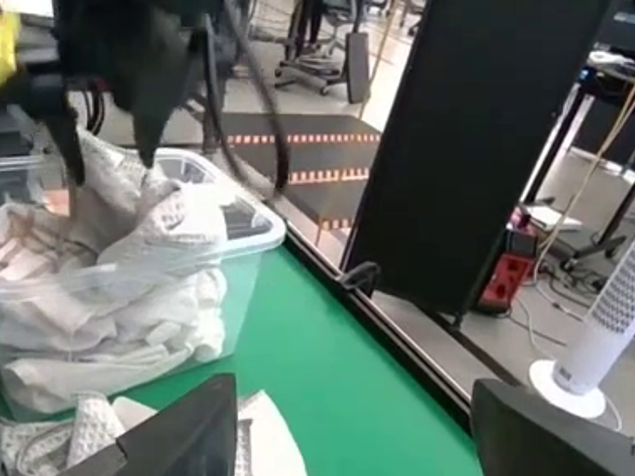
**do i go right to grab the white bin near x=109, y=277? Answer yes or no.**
No.

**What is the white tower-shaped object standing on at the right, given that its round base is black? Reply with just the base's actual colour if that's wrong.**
White

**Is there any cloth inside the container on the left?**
Yes, there is.

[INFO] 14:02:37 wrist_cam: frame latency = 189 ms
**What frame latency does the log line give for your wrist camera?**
The log line gives a frame latency of 189 ms.

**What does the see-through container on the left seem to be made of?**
Clear plastic

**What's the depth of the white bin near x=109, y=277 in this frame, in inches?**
About 15.3 inches.

